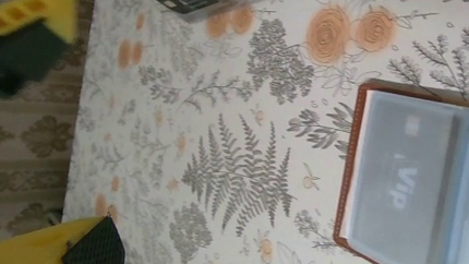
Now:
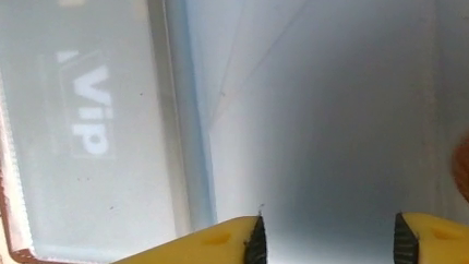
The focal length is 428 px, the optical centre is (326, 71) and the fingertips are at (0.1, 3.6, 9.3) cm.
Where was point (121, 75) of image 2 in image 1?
[423, 176]
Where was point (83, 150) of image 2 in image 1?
[392, 203]
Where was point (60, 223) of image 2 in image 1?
[368, 234]
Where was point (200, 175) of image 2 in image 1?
[446, 242]
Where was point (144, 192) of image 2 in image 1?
[416, 238]
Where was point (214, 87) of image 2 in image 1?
out of view
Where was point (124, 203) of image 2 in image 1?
[405, 239]
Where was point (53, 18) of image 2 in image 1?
[399, 137]
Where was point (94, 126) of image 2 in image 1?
[401, 194]
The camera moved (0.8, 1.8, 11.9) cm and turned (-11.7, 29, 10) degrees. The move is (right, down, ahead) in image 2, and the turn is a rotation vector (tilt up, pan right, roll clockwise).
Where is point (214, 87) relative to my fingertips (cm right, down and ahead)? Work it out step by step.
Same point in image 1: out of view, so can't triangulate
Estimated depth ~ 10.6 cm
Right of the camera = (x - centre x) * depth / focal length = (214 - 326) * 10.6 / 428 = -2.8 cm
Down from the camera = (y - centre y) * depth / focal length = (87 - 71) * 10.6 / 428 = 0.4 cm
From the fingertips = (right, down, depth) - fingertips = (-2.8, 0.4, 10.6) - (0.1, 3.6, 9.3) = (-2.9, -3.2, 1.3) cm
Between the fingers? no
